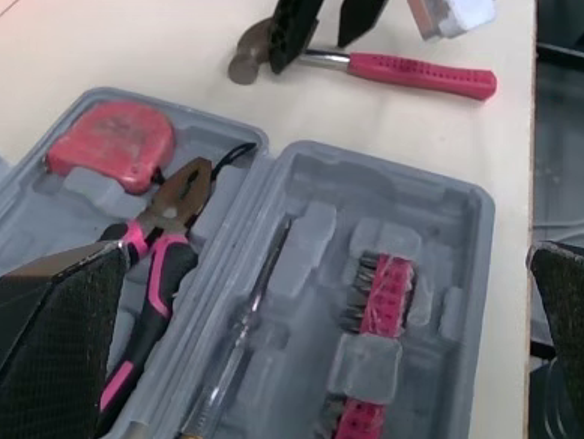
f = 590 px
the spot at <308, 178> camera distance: 334 millimetres.
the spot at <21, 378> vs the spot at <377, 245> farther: The spot at <377, 245>.
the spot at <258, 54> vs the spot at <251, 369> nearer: The spot at <251, 369>.
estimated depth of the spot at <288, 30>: 377 millimetres.
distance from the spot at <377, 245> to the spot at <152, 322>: 116 millimetres.
